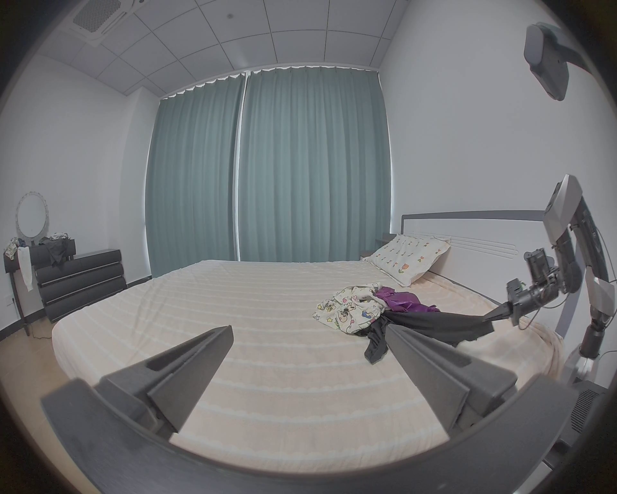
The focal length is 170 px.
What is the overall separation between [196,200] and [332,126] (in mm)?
1875

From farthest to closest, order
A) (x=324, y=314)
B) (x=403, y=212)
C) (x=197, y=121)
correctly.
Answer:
(x=197, y=121) → (x=403, y=212) → (x=324, y=314)

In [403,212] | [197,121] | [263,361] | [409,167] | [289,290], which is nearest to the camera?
[263,361]

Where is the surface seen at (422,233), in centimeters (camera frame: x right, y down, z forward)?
(91.6, -10.2, 116.5)

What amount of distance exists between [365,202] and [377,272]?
3.128 feet

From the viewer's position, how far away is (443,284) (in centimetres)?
82.2

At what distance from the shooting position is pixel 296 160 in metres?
1.742

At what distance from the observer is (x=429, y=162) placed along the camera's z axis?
1042mm

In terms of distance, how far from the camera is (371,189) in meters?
1.793

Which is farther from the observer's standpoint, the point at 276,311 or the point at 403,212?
the point at 403,212

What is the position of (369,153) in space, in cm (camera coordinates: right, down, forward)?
(72.3, -108.3, 171.9)

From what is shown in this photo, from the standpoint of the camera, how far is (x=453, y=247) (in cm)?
82.8

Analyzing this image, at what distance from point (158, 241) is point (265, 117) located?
221.8 cm

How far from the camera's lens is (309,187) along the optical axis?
1784mm

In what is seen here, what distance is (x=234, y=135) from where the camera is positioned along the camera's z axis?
5.557 feet

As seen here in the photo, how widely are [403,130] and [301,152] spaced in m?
1.113

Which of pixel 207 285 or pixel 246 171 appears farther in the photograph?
pixel 246 171

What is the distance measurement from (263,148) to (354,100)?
1.282 metres

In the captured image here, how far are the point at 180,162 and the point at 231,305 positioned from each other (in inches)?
86.51

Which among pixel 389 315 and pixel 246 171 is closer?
pixel 389 315

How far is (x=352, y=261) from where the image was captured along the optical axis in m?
1.549

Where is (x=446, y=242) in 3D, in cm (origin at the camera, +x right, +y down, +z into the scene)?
(88.6, -2.9, 87.7)

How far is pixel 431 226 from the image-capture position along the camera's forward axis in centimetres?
106.2
